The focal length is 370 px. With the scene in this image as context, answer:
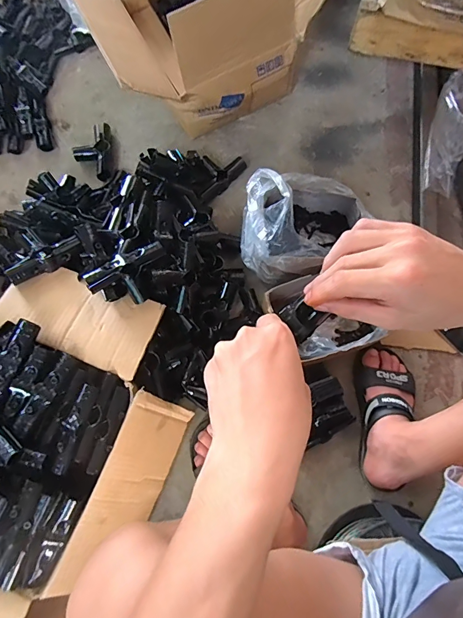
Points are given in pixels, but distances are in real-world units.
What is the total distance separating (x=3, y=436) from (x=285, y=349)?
45.9cm

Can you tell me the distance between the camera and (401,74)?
37.12 inches

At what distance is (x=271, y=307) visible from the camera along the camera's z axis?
2.149 feet

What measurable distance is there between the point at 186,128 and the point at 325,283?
0.702m

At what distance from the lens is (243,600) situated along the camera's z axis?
0.680 ft

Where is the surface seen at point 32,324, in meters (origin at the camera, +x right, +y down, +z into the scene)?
(-0.312, 0.024, 0.581)

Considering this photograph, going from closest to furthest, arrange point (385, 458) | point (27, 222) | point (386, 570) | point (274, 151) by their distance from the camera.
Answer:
point (386, 570) → point (385, 458) → point (27, 222) → point (274, 151)

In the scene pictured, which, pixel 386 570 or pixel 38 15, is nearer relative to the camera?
pixel 386 570

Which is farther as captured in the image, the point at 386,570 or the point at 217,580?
the point at 386,570

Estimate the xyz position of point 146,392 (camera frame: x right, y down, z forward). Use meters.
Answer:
(-0.134, 0.133, 0.591)

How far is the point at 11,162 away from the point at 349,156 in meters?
0.786

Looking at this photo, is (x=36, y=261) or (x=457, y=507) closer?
(x=457, y=507)

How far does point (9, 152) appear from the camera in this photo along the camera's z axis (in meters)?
0.860

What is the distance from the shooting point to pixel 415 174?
84.5 cm

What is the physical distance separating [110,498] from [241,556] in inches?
17.00

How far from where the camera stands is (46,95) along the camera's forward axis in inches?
35.18

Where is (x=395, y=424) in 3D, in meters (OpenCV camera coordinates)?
(0.267, 0.188, 0.605)

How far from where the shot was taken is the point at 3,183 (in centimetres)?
83.5

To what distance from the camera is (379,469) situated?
603 mm

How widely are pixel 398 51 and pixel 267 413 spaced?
0.977 m

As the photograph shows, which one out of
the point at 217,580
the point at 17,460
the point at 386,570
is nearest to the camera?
the point at 217,580

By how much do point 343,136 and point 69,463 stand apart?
889 millimetres

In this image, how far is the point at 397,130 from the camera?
895mm
